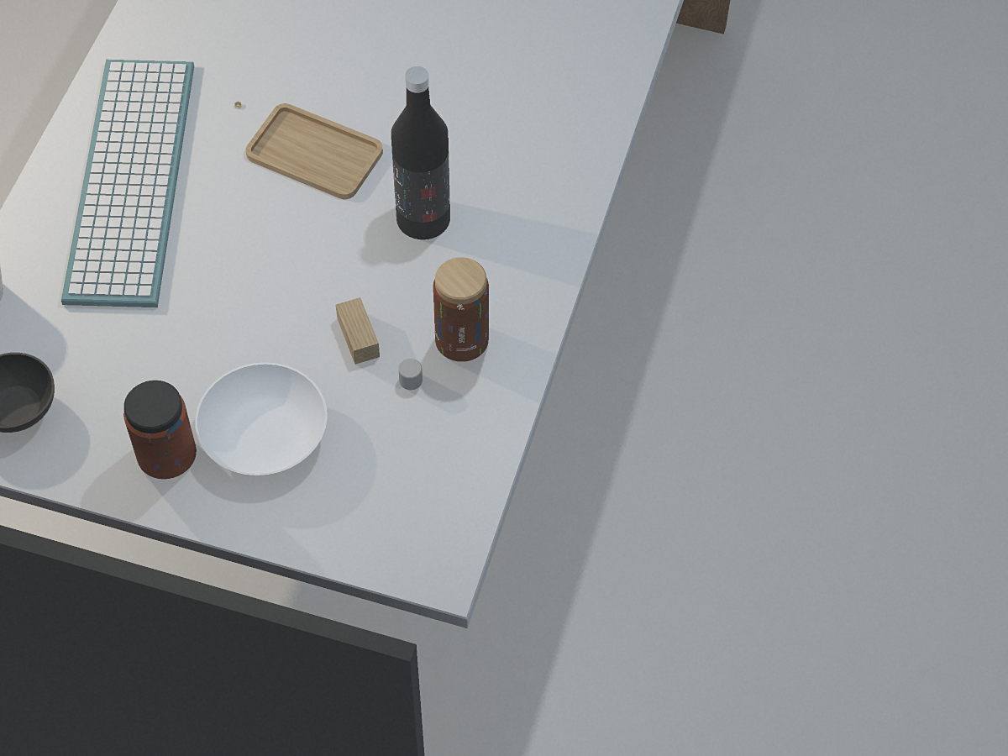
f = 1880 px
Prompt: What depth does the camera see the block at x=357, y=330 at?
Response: Around 2.51 m.

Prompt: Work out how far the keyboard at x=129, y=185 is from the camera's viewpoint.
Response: About 2.66 m from the camera.

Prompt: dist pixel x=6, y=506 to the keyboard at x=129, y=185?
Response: ~0.72 m

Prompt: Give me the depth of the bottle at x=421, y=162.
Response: Close to 2.49 m.

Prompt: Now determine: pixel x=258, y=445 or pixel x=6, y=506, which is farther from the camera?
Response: Farther: pixel x=6, y=506

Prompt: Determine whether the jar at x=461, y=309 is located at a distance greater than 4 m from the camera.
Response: no

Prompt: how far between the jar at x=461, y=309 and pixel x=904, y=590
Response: 1.03 m

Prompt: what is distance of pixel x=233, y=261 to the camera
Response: Looks like 2.61 m.

